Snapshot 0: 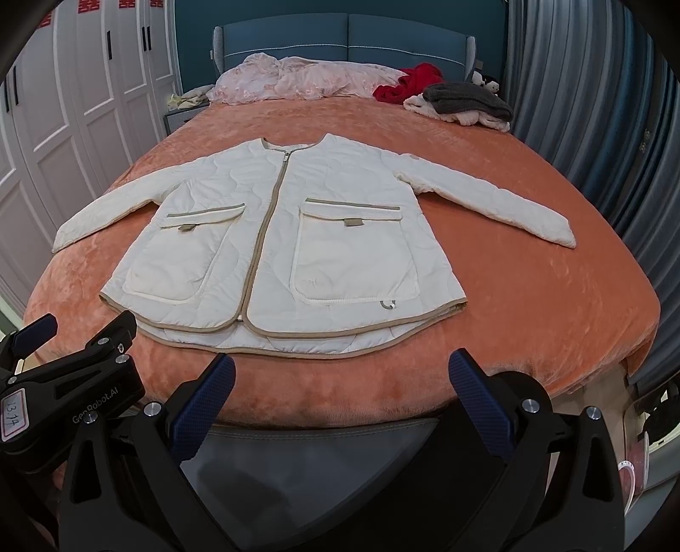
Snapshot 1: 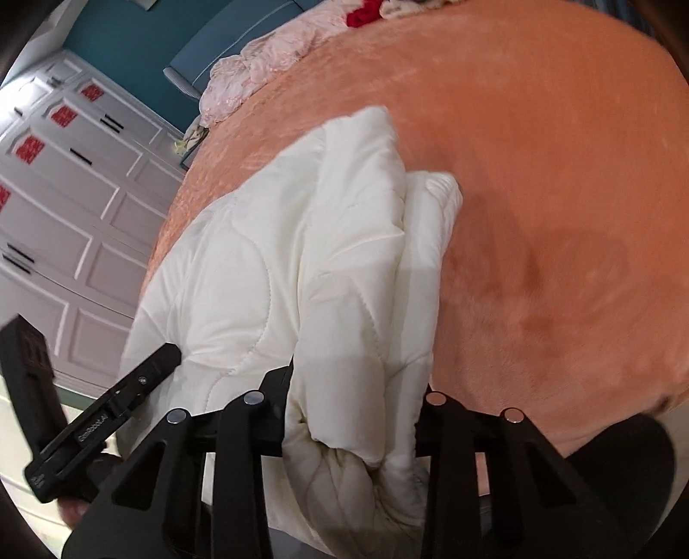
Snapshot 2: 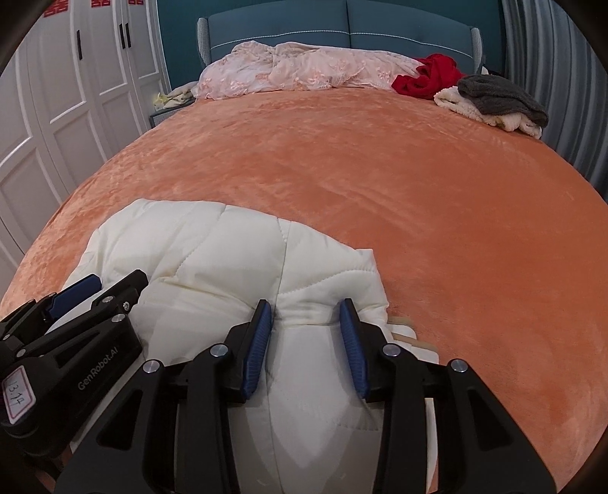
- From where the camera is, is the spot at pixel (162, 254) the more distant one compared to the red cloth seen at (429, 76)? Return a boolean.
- False
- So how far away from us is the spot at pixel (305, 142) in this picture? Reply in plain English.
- I'd estimate 35.7 cm.
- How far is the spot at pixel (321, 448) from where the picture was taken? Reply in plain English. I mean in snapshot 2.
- Around 6.6 cm.
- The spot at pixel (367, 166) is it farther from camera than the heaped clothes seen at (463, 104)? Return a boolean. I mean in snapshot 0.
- False
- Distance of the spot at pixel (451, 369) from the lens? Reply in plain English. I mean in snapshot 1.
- It's about 15.4 cm away.
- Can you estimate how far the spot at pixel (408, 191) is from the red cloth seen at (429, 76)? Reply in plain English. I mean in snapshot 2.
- Close to 96.6 cm.
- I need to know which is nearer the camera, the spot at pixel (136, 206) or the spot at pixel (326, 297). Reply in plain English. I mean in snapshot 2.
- The spot at pixel (326, 297) is closest.
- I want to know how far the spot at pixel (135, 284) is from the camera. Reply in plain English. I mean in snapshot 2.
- Its depth is about 12.0 cm.
